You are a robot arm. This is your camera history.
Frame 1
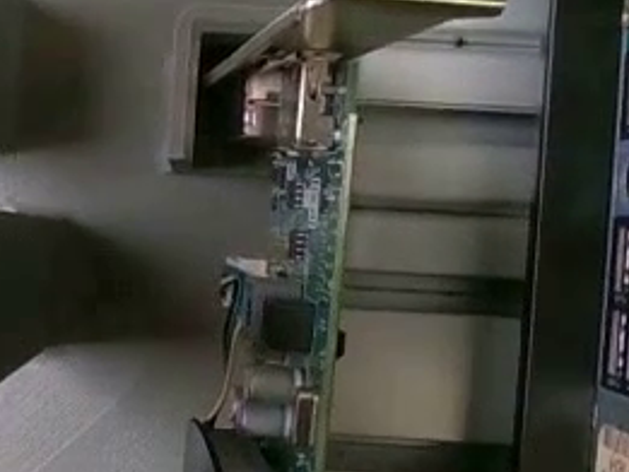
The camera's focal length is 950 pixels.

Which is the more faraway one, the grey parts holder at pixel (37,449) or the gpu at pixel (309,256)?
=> the grey parts holder
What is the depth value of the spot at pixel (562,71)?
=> 217 millimeters
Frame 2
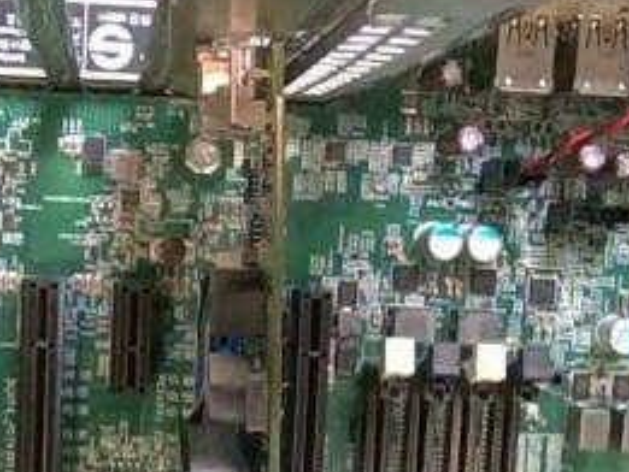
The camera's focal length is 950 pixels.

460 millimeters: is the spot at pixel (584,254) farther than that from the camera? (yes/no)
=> no
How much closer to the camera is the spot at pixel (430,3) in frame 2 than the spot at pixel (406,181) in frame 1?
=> 109 millimeters
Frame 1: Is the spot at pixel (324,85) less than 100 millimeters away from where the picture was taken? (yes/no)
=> no
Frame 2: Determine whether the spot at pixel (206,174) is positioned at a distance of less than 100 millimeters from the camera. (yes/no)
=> no
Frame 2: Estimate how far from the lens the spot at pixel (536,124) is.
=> 236 millimeters
